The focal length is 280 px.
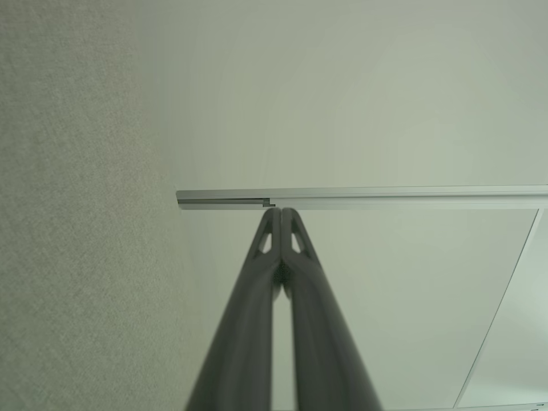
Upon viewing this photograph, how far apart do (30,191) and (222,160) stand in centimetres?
55.4

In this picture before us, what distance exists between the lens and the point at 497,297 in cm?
89.4

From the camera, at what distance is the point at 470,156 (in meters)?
0.689

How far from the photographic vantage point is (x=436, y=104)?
0.634 meters

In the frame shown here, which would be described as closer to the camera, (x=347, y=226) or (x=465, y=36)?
(x=465, y=36)

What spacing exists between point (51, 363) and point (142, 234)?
145mm

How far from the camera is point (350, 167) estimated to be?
28.20 inches

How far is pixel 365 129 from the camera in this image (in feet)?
2.196

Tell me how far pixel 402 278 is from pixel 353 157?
44.6 centimetres

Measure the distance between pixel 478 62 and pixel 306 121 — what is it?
408mm

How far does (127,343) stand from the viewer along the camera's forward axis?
275mm

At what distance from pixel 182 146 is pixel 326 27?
43.2 centimetres

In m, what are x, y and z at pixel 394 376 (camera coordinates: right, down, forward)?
(0.473, 0.674, 1.084)

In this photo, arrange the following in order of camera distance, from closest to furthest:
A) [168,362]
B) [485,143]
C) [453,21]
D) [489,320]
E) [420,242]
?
[168,362] → [453,21] → [485,143] → [420,242] → [489,320]

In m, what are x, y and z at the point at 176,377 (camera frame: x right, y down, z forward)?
(-0.133, 0.234, 0.389)

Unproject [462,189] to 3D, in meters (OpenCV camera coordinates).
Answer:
(0.508, -0.042, 0.725)

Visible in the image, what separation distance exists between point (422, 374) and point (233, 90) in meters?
1.223

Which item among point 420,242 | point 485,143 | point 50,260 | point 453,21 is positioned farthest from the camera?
point 420,242

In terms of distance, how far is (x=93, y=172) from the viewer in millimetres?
239

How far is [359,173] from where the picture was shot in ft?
2.372

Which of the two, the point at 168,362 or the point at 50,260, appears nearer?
the point at 50,260

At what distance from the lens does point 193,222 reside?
0.815 m

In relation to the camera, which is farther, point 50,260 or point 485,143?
point 485,143
